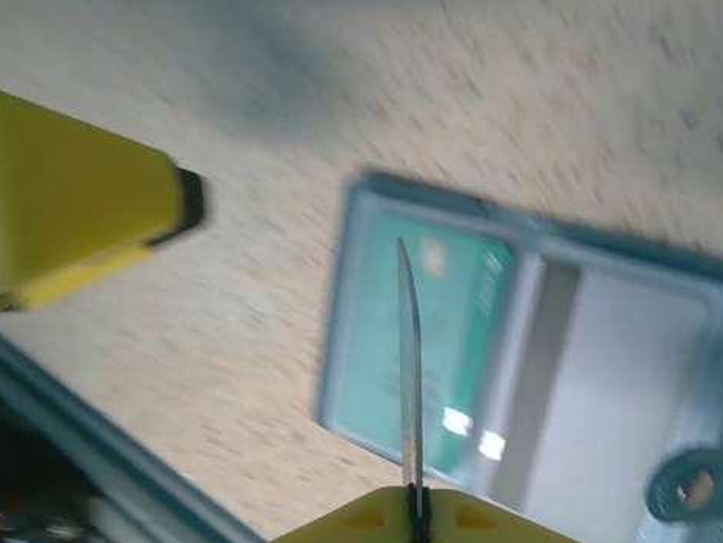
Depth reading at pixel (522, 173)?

19.7 cm

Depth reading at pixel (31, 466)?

42.7 cm

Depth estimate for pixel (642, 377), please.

16.9 cm

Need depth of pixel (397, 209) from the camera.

21.7 cm

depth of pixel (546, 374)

18.5 cm

